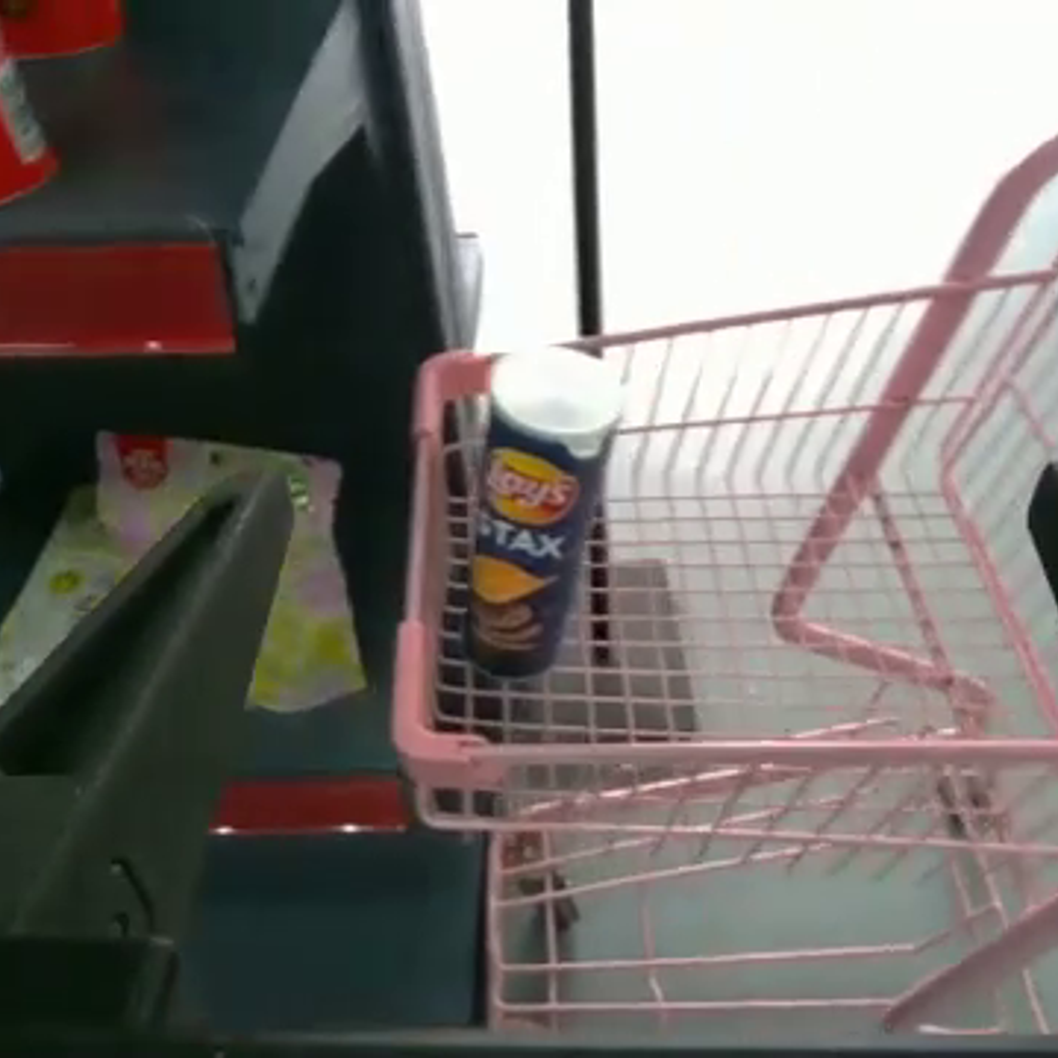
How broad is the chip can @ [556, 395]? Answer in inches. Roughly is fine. I'd estimate 2 in.
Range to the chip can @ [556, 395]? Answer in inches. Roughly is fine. Estimated at 19 in.
